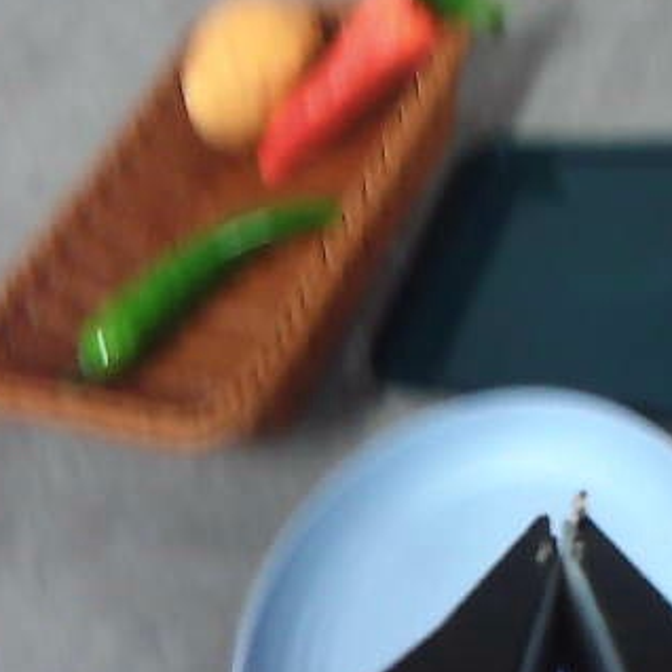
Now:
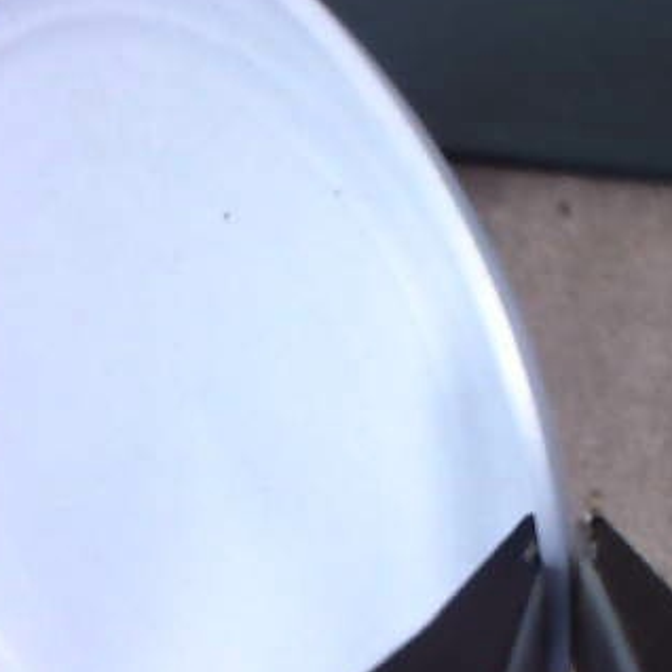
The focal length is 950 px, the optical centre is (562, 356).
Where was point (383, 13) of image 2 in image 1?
[532, 306]
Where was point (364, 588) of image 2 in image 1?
hidden
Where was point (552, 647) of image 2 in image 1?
on the gripper
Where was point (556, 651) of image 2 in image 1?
on the gripper
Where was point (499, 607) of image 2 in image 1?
on the gripper
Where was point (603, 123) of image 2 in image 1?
out of view
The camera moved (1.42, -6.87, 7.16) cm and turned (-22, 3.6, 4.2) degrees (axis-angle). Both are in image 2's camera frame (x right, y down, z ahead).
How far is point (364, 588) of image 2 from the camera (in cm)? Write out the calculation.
Match in image 1: hidden, so can't triangulate
Depth ≈ 16.8 cm
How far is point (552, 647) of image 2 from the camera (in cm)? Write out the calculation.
Match in image 1: it moves with the camera, so can't triangulate
Depth ≈ 12.0 cm
